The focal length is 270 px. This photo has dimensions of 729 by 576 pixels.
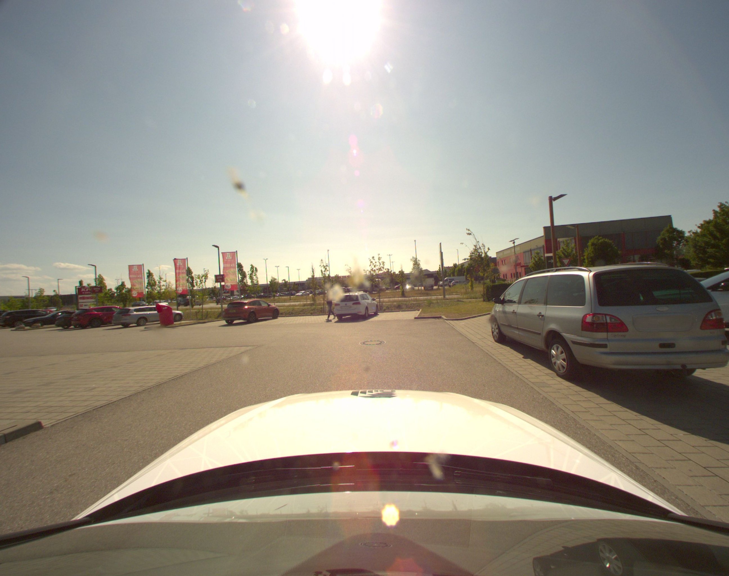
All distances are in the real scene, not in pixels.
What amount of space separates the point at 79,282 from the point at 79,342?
72.6 m

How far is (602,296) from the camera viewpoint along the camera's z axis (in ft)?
12.0

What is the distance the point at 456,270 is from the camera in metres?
74.9

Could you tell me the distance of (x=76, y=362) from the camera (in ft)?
23.9

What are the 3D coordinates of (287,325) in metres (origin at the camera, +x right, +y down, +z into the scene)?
(-4.26, 1.98, 14.13)

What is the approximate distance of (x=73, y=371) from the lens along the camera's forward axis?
6.13 metres

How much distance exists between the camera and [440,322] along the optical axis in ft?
37.5

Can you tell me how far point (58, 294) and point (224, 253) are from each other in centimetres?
7366

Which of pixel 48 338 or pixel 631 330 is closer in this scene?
pixel 631 330

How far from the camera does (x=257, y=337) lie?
997 centimetres

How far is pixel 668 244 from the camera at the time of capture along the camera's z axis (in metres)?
47.3

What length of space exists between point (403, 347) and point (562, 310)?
3626 millimetres

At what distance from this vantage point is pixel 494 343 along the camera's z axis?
6.95 meters

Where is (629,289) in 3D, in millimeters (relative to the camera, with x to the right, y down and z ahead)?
(3576, 39, 3746)

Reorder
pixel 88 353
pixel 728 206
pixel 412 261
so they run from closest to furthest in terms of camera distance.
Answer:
pixel 88 353, pixel 728 206, pixel 412 261

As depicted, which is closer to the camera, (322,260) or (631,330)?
(631,330)

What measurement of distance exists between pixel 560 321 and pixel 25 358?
14519 mm

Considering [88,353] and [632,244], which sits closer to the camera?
[88,353]

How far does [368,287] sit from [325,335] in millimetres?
50656

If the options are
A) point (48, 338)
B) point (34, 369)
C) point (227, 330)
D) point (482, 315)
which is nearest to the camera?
point (34, 369)

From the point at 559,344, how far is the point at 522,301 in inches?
57.6

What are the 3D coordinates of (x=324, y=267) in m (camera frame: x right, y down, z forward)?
(-4.10, -1.75, 24.97)

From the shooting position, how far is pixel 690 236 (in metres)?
22.0
